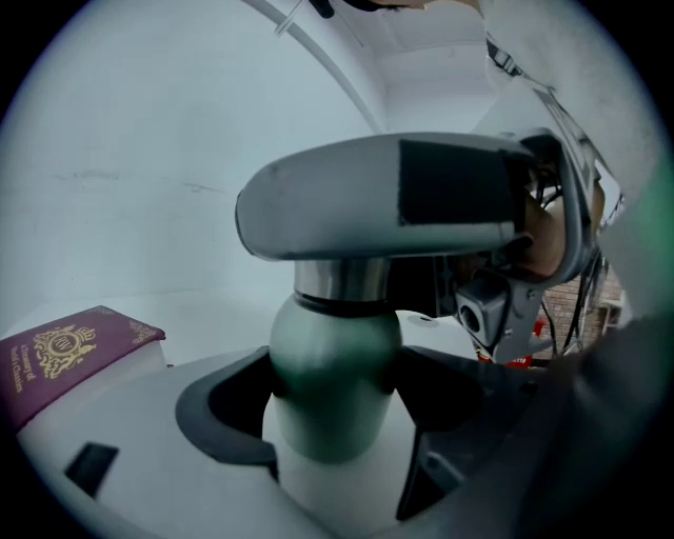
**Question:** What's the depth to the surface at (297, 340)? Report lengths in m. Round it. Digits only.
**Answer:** 0.06

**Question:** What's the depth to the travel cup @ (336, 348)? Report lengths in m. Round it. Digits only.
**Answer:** 0.06

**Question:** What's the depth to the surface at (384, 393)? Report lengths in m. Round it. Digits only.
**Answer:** 0.07

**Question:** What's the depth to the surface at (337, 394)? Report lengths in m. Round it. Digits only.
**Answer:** 0.06

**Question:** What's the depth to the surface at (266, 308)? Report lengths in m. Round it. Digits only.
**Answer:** 0.32

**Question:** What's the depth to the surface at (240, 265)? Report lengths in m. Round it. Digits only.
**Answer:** 0.47

